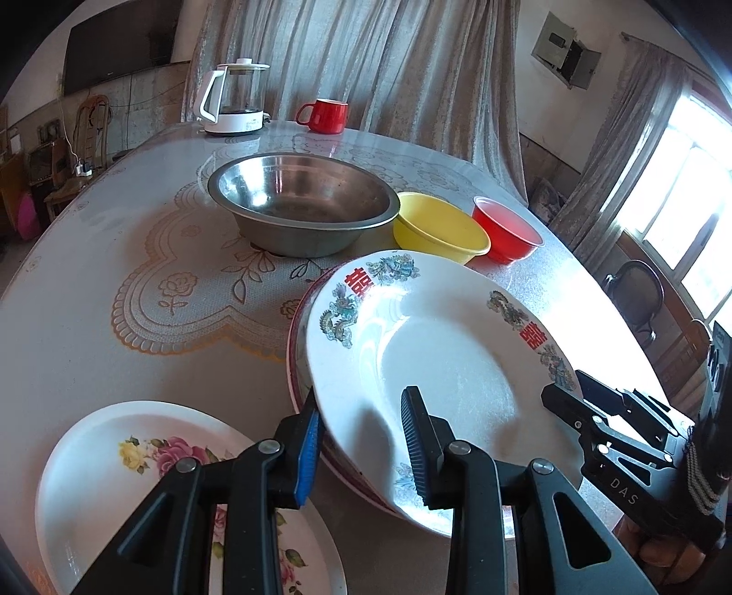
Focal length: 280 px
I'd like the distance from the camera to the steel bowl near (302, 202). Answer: That's 27.9cm.
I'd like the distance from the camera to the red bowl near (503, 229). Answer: That's 29.0cm.
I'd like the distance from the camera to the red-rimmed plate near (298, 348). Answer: That's 12.8cm.
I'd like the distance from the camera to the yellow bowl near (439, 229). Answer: That's 31.8cm.
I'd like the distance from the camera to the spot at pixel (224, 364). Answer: That's 15.3cm.
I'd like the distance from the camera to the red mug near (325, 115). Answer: That's 53.5cm.
